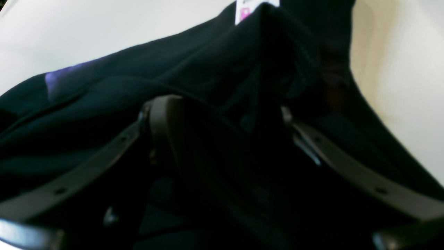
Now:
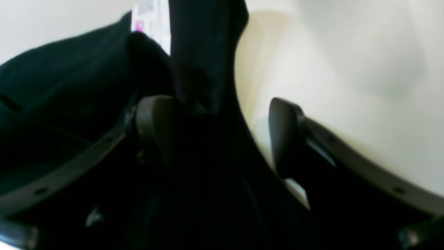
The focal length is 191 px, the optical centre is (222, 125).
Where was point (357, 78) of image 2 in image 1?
out of view
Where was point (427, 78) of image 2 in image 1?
out of view
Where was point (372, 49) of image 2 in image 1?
out of view
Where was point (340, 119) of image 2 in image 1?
out of view
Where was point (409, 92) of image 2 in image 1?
out of view
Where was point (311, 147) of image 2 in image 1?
on the gripper
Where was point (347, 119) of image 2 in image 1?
out of view
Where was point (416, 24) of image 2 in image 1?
out of view
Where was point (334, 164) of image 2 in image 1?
on the gripper
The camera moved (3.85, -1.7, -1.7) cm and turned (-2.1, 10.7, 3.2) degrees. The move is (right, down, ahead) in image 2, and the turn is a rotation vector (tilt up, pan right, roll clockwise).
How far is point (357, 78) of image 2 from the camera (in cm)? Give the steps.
Match in image 1: out of view, so can't triangulate
Estimated depth: about 12.4 cm
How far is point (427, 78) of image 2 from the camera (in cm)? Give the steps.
Match in image 1: out of view, so can't triangulate
Estimated depth: about 11.8 cm
